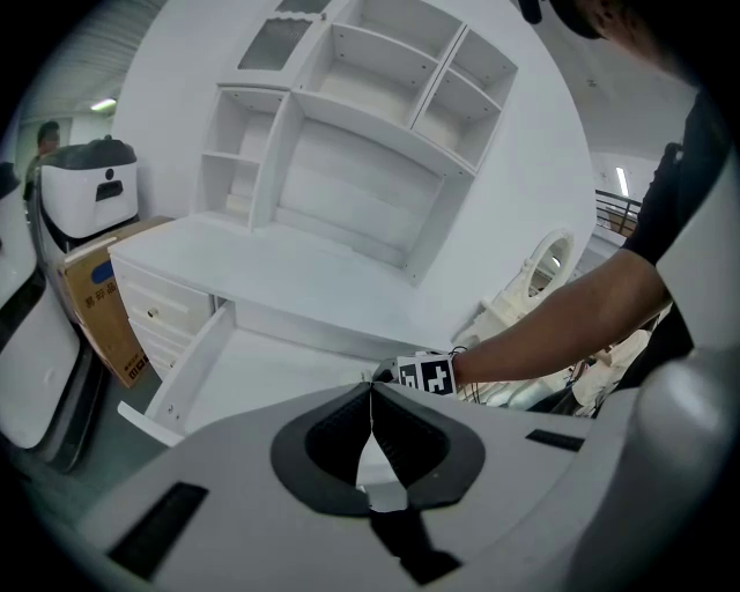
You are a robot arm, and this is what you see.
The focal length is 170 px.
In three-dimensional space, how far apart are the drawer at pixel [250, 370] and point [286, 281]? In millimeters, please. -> 224 mm
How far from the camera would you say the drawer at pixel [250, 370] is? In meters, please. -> 0.308 m
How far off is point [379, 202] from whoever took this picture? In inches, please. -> 29.7 in
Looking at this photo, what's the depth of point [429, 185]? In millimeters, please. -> 723 mm
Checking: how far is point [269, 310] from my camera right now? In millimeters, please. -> 333 mm
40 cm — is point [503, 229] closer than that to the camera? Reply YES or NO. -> NO
